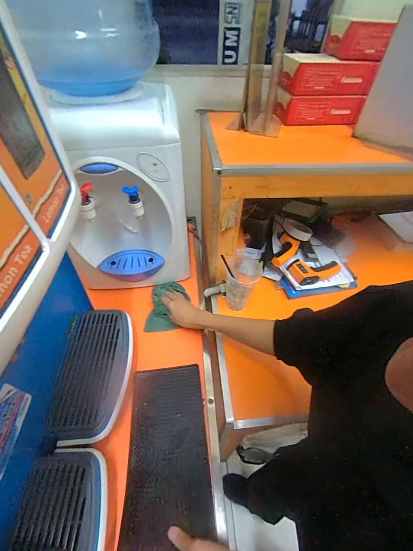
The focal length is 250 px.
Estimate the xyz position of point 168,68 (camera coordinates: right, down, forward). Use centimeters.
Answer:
(-9.5, -52.0, 62.2)

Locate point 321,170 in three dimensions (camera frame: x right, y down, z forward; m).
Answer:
(0.223, -0.204, 0.481)

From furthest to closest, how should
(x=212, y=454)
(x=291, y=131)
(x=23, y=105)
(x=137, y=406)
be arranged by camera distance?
(x=291, y=131)
(x=137, y=406)
(x=212, y=454)
(x=23, y=105)

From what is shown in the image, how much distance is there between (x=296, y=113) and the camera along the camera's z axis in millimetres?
606

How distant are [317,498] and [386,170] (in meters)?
0.588

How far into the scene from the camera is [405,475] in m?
0.344

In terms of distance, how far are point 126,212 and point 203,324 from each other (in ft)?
1.042

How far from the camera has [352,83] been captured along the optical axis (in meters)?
0.572

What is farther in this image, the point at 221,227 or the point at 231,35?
the point at 231,35

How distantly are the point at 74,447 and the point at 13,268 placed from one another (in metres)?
0.357

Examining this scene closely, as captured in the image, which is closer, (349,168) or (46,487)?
(46,487)

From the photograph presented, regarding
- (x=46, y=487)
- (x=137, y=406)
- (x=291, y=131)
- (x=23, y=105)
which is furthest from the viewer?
(x=291, y=131)

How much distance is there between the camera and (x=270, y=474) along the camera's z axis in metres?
0.415

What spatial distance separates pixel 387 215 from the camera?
0.912m

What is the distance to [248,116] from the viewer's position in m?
0.652

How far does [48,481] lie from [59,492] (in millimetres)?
24

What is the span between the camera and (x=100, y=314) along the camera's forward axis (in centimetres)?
55.7

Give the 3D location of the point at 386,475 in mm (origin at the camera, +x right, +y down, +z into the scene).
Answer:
(257, 286, 355)

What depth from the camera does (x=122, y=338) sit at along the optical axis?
0.548 m

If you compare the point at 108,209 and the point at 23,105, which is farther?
the point at 108,209

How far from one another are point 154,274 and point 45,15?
533mm

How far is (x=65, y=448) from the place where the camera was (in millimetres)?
407

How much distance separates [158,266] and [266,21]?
564 mm
